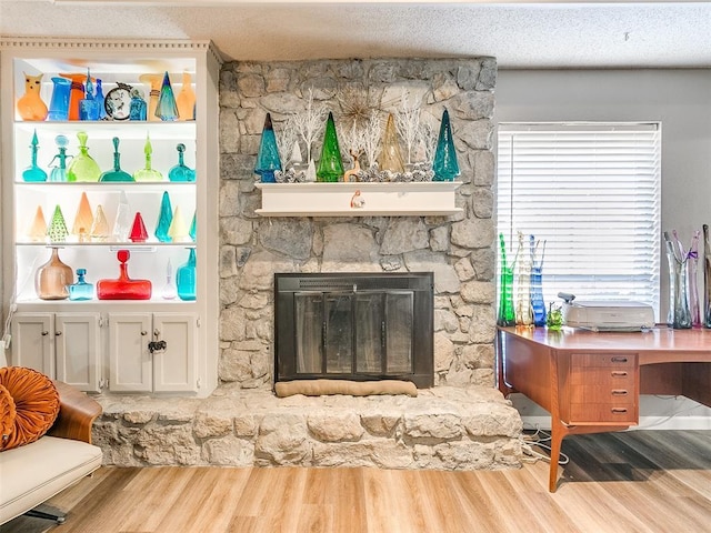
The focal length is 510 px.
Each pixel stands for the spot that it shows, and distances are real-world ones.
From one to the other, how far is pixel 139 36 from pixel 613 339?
3.03 meters

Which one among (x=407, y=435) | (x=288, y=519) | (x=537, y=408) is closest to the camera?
(x=288, y=519)

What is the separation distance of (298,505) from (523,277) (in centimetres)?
188

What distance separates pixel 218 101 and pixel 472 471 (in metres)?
2.57

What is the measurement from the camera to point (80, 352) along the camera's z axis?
2.86 m

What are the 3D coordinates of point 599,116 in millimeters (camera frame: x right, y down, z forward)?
(1587, -980, 3307)

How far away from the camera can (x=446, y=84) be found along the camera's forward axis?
122 inches

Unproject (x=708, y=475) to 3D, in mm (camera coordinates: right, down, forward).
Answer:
(1834, 1089, 2643)

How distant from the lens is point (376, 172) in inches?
117

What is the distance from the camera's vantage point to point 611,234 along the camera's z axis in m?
3.34

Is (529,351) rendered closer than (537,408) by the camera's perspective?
Yes

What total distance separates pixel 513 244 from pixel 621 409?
4.21 ft

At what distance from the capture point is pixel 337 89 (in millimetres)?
3123

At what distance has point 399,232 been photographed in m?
3.13

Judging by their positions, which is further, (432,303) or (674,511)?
(432,303)

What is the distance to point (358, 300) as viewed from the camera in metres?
3.11

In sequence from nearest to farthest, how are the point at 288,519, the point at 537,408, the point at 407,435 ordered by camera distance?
1. the point at 288,519
2. the point at 407,435
3. the point at 537,408

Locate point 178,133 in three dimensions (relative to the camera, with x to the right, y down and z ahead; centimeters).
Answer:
(-107, -81, 308)

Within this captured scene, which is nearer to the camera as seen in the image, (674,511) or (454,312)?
(674,511)

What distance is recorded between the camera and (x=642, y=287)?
3.35m

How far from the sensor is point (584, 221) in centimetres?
334

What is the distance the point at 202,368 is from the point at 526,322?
196cm

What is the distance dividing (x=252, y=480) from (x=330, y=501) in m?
0.45
